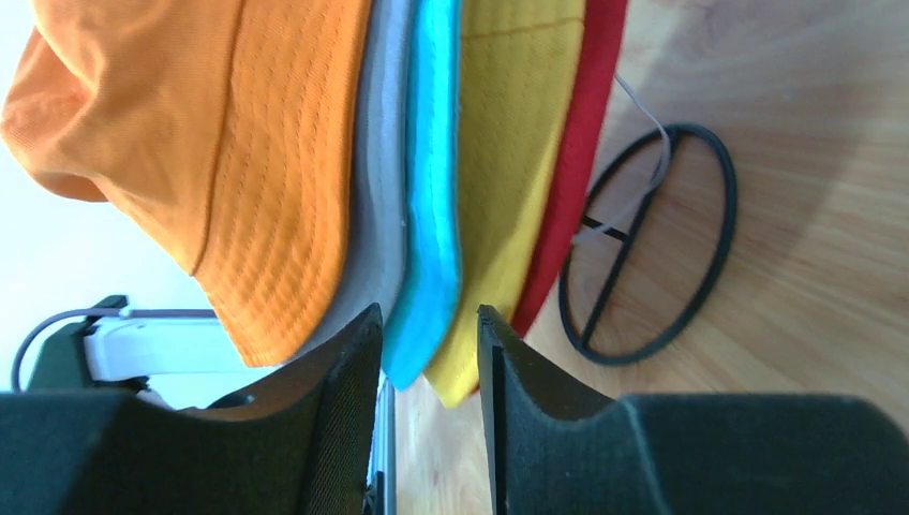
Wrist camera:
Which side of the yellow hat at x=522, y=34, right or left in the image, would need padding to protect it from a sideways knock against the orange hat at x=181, y=101?

left

Which image direction, right or left, takes a centred tool away from the orange hat at x=181, y=101?

right

